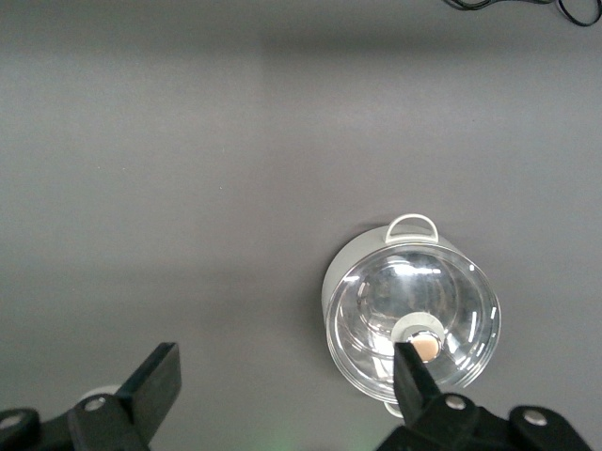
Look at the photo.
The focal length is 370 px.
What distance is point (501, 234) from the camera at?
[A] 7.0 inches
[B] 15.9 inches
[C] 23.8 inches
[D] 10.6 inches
[C] 23.8 inches
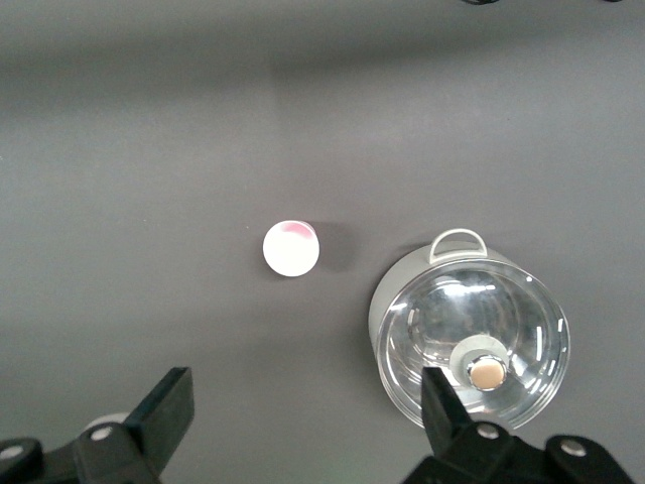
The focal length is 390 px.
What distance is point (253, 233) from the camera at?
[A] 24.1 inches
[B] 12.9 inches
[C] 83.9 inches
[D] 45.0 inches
[A] 24.1 inches
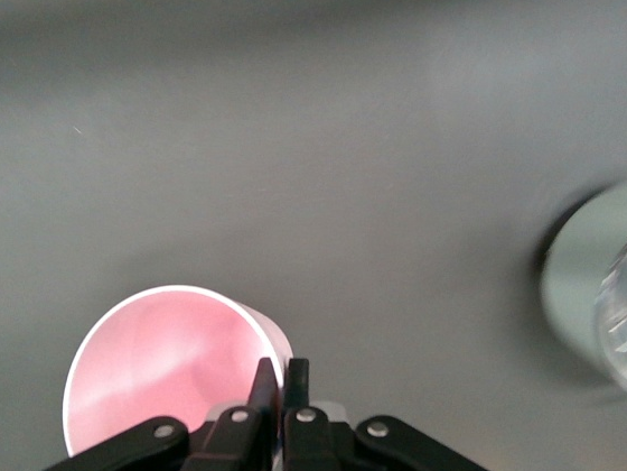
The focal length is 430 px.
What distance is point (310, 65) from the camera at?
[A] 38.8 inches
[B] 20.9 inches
[B] 20.9 inches
